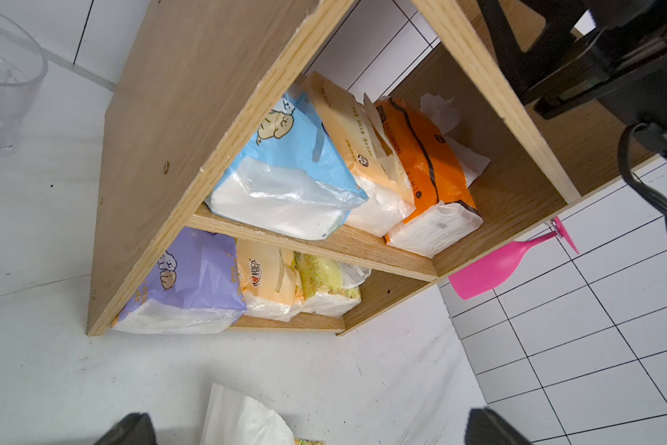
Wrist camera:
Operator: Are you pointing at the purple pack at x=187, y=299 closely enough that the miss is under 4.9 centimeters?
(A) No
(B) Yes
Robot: A
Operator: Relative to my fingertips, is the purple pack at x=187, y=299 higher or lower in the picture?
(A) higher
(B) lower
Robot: A
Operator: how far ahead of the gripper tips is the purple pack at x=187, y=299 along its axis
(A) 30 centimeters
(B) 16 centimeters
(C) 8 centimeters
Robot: B
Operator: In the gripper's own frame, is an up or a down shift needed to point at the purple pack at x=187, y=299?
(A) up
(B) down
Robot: B
